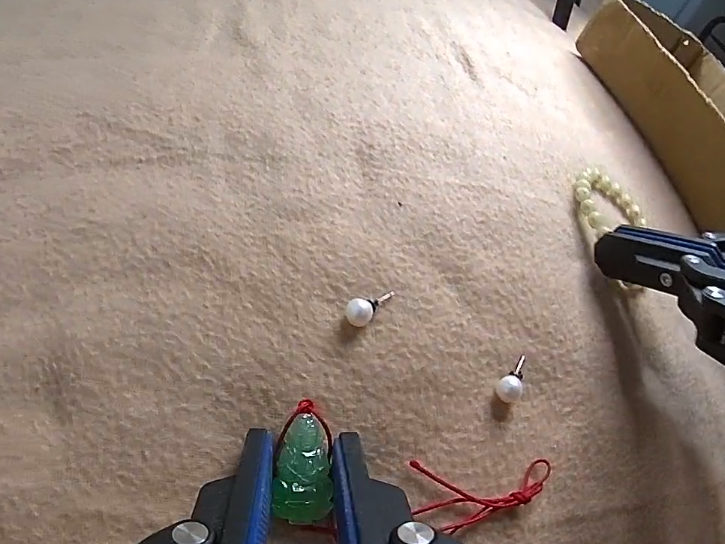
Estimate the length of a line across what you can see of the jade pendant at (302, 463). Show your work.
Actual span ≈ 3.0 cm
Edge pixels: (302, 414), (302, 524)
Span in the image = 524 - 414 = 110 px
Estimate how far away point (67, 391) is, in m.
0.119
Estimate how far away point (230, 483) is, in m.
0.095
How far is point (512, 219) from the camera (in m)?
0.169
